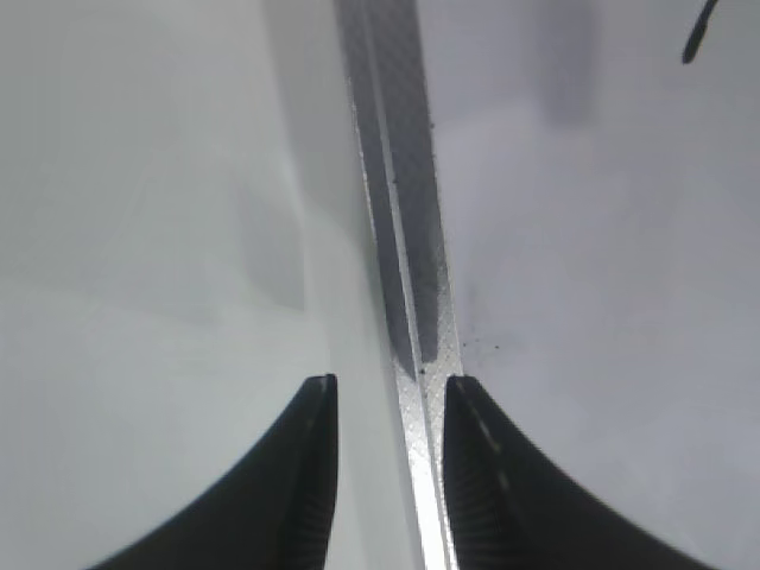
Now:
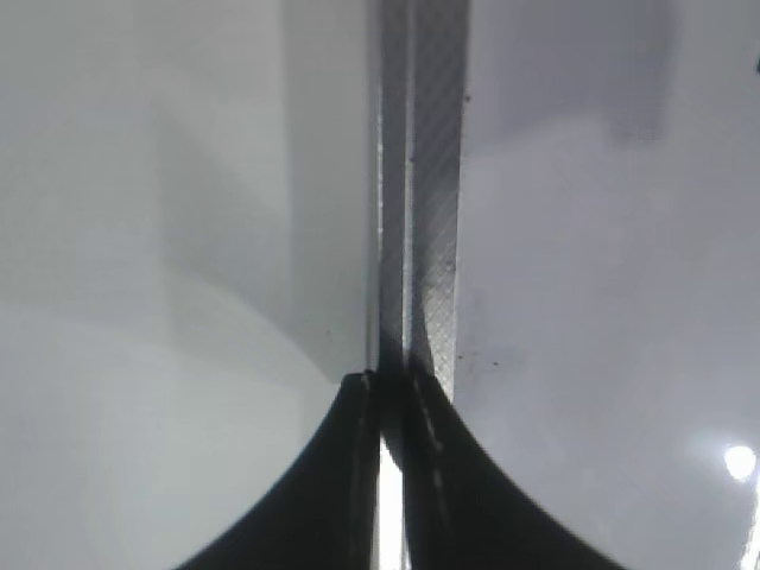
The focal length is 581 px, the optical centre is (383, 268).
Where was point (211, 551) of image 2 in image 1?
on the gripper
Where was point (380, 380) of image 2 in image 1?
on the gripper
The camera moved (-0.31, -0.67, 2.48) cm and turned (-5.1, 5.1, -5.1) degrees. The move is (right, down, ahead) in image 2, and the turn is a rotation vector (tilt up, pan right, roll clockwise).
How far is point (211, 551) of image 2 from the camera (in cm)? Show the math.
Match in image 1: it moves with the camera, so can't triangulate
Estimated depth ~ 6.3 cm
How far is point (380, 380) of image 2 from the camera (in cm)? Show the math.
Match in image 1: it moves with the camera, so can't triangulate
Estimated depth ~ 11.2 cm
